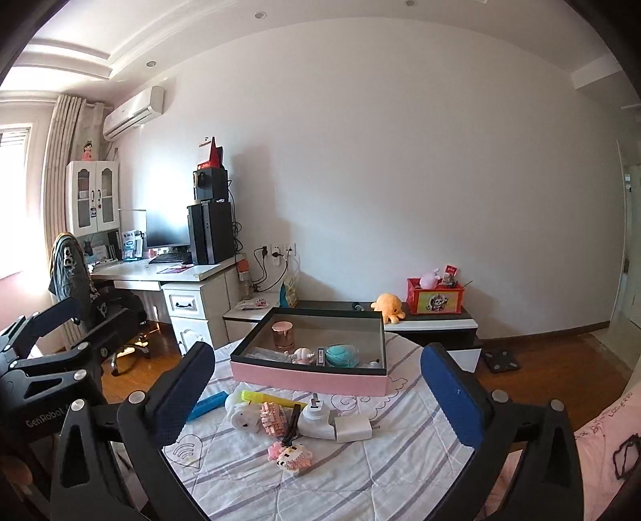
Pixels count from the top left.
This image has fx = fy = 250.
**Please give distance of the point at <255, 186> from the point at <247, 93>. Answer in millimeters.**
765

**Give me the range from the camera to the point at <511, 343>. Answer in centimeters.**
148.3

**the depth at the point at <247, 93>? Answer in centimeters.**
141.5

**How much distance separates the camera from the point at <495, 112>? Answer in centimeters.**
113.2

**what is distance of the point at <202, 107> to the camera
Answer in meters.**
1.488

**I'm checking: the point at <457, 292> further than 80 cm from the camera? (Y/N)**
Y

